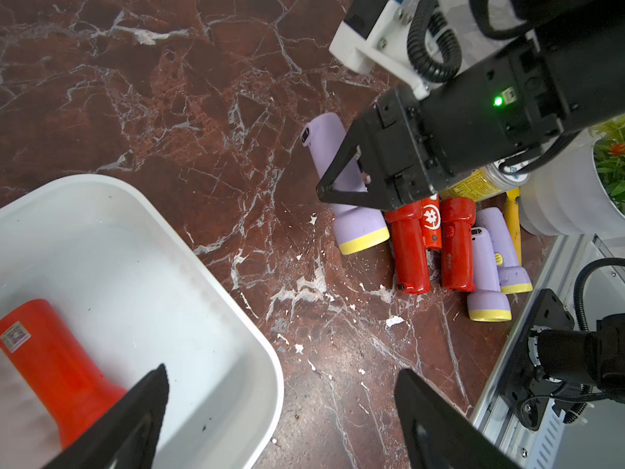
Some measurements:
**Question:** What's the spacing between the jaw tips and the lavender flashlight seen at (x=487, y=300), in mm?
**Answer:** 369 millimeters

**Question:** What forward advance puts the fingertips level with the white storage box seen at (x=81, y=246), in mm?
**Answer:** 151 millimeters

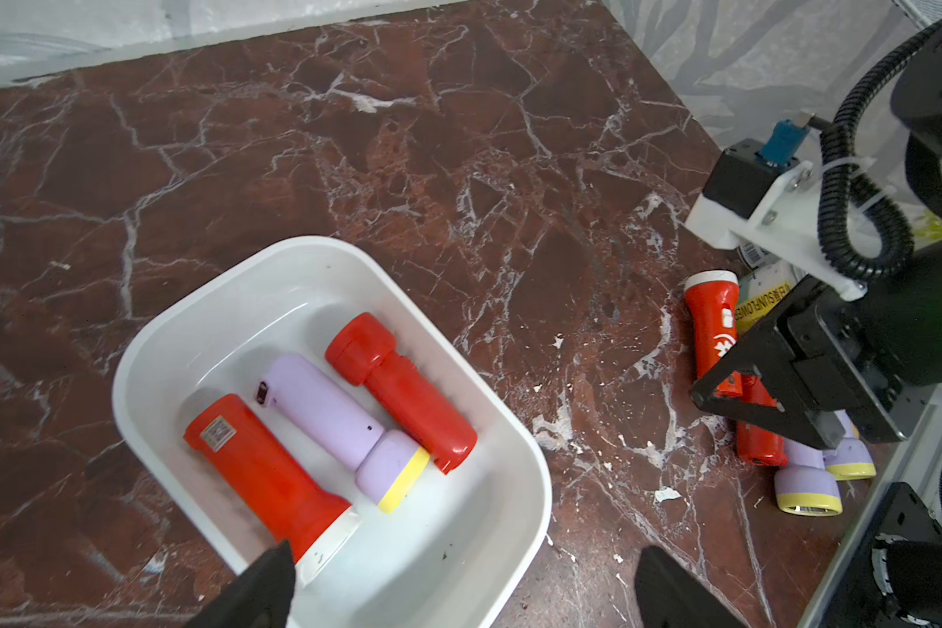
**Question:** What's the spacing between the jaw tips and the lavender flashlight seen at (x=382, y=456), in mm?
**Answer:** 167 millimeters

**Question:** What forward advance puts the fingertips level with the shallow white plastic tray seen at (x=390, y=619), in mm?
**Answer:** 92 millimeters

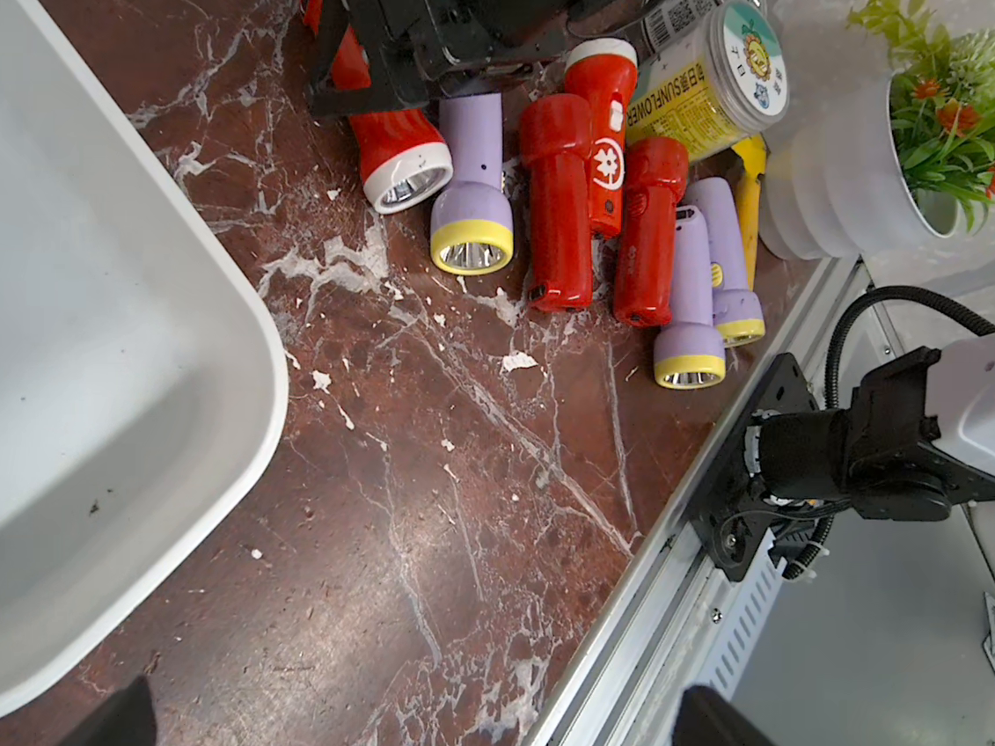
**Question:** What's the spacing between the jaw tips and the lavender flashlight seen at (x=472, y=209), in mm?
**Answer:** 257 millimeters

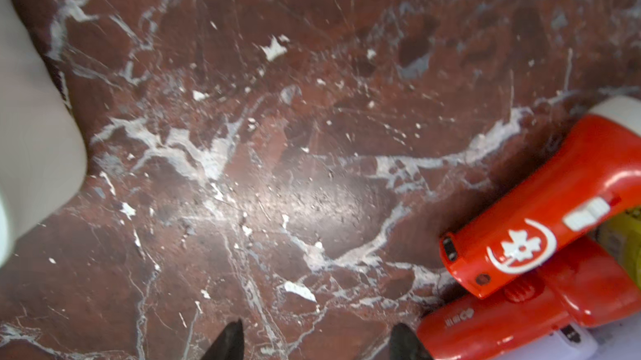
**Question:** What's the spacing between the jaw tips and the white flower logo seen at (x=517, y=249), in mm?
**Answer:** 126 millimeters

